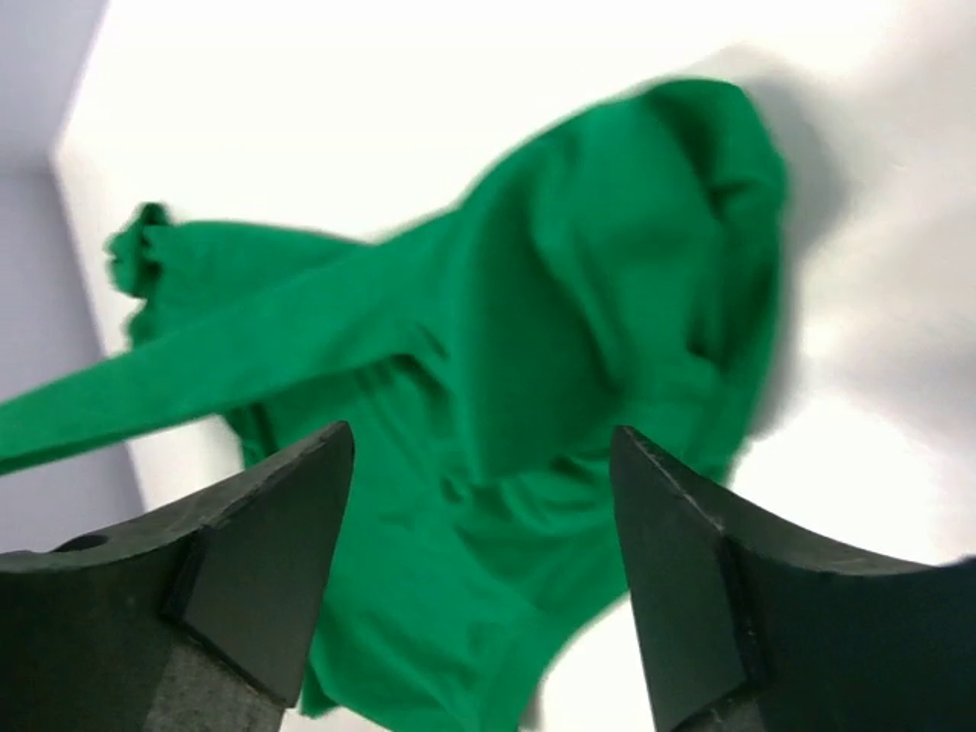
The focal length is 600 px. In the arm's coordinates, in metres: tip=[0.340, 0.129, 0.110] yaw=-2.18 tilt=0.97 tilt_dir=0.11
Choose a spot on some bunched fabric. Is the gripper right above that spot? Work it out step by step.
Bunched fabric: pixel (580, 334)
Spot straight below the gripper: (645, 384)
Error right in the image ≈ -0.018 m
Error up in the image ≈ 0.017 m
Image right, in the arm's axes = (cos(yaw), sin(yaw)) = (cos(-2.18), sin(-2.18)) = (-0.572, -0.820)
Image up, in the arm's axes = (-sin(yaw), cos(yaw)) = (0.820, -0.572)
Move = error right * image right + error up * image up = -0.018 * (-0.572, -0.820) + 0.017 * (0.820, -0.572) = (0.024, 0.005) m
Target = tip + move = (0.340, 0.129) + (0.024, 0.005) = (0.364, 0.134) m
Length of the move = sqrt(0.024^2 + 0.005^2) = 0.025 m
Lined up (within 0.02 m)? 0.025 >= 0.02, so no
